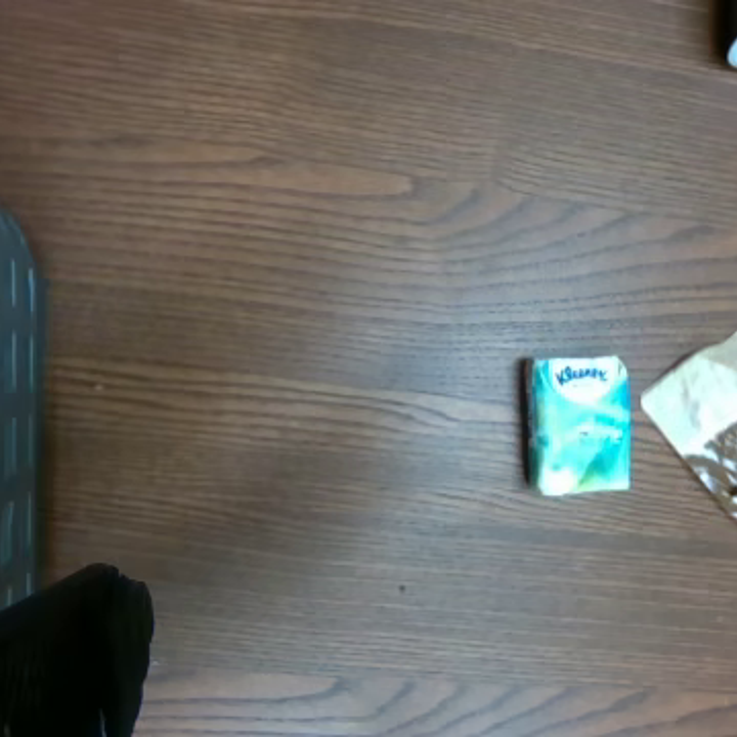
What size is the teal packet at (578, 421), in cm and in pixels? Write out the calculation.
Actual size ≈ 7.1 cm
Endpoints: (577, 359), (580, 492)
Size in the image = √((580 - 577)² + (492 - 359)²) = 133 px
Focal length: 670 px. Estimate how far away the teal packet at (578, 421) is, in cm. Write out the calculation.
Depth = focal length × actual size / size in the image = 670 × 7.1 / 133 = 35.8 cm
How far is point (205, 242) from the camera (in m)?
0.36
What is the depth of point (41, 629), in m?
0.07
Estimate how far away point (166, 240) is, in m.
0.36
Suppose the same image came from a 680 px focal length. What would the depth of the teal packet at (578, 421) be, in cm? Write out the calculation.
Depth = focal length × actual size / size in the image = 680 × 7.1 / 133 = 36.3 cm
